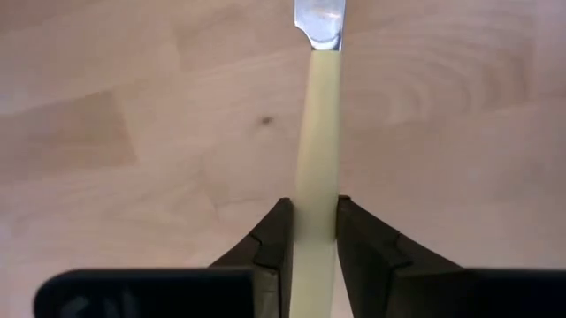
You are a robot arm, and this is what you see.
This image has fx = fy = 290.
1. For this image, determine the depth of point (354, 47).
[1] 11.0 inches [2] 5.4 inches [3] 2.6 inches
[2]
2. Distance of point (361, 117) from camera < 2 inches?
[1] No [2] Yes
[1]
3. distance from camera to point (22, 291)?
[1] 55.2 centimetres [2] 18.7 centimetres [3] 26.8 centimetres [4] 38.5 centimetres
[3]
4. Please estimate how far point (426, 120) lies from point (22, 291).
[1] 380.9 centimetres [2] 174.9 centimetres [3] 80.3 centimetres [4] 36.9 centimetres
[4]
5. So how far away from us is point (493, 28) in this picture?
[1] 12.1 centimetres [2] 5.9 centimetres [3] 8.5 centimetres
[1]
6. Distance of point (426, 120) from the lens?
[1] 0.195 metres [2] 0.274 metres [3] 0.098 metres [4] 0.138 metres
[4]
